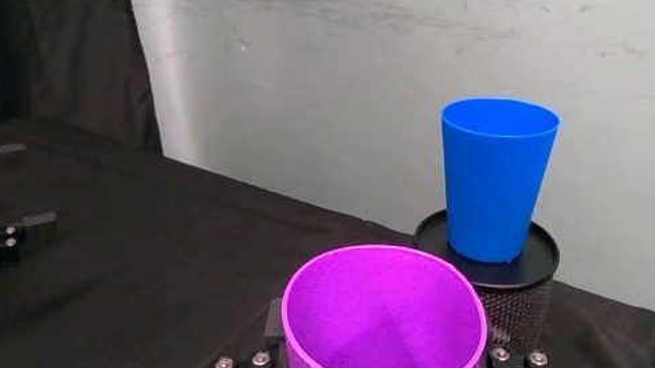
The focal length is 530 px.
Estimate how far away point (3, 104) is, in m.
0.81
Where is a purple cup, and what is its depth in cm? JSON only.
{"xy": [384, 324], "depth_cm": 16.0}
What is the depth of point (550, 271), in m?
0.29
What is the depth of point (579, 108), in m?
0.67
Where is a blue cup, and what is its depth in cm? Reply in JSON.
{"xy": [497, 140], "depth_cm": 26.5}
